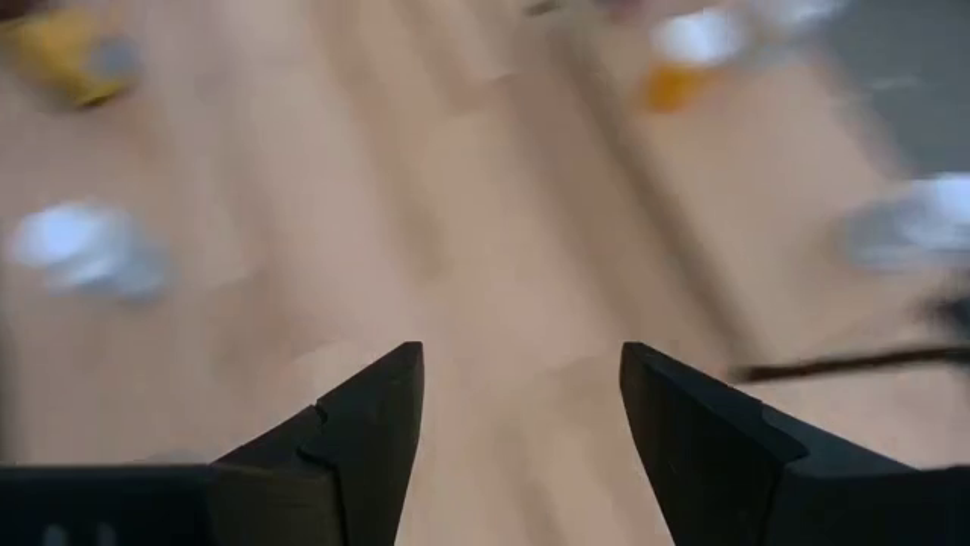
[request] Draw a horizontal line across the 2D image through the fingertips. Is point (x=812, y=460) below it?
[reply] yes
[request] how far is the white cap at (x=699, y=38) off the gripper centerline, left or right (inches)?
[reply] right: 5.9
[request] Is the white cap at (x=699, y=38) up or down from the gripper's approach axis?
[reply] up
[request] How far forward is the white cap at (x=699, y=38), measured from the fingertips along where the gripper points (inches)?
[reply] 11.9
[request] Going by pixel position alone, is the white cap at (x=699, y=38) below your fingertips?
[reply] no
